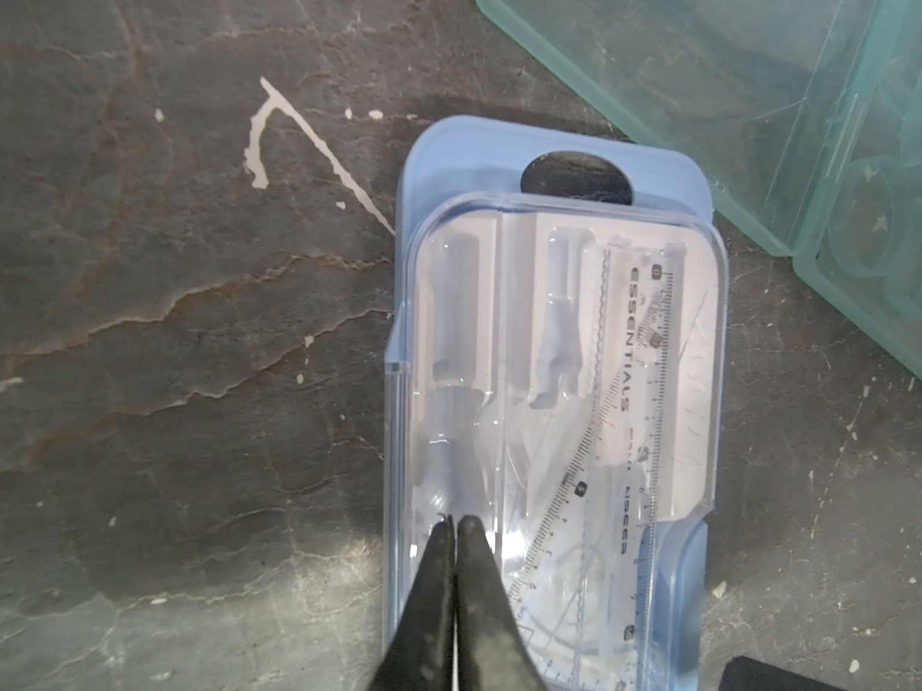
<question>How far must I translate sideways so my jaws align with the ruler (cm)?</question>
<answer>3.7 cm to the right</answer>
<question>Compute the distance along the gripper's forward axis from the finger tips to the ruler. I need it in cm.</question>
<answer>0.8 cm</answer>
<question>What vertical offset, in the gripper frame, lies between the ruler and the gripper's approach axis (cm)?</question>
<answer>2.9 cm down</answer>
